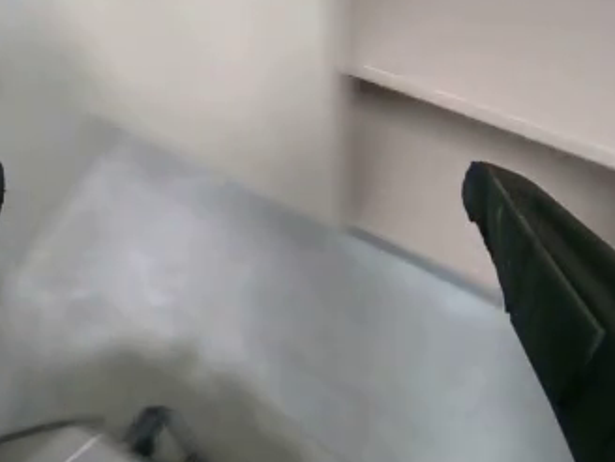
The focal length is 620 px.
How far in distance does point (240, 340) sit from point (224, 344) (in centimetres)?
2.4

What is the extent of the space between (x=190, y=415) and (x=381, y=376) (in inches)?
9.83

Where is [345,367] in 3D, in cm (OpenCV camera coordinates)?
(4.4, 17.2, 81.3)

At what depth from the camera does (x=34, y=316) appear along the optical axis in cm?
87.2

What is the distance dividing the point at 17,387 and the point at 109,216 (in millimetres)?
285

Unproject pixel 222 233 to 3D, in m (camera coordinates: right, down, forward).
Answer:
(-0.128, 0.004, 0.905)

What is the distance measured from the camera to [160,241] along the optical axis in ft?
2.973

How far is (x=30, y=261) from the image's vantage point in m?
0.897

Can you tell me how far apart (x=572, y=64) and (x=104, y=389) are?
67.0cm

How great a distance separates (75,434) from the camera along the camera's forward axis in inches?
23.65

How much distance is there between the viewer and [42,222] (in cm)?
87.6

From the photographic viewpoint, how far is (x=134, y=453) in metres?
0.605

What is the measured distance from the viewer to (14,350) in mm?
856

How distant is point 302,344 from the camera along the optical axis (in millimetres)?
829

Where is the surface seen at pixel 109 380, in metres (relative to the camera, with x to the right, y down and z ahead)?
(-0.274, 0.208, 0.826)

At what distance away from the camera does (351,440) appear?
2.551 ft

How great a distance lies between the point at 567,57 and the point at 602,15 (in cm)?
5.0
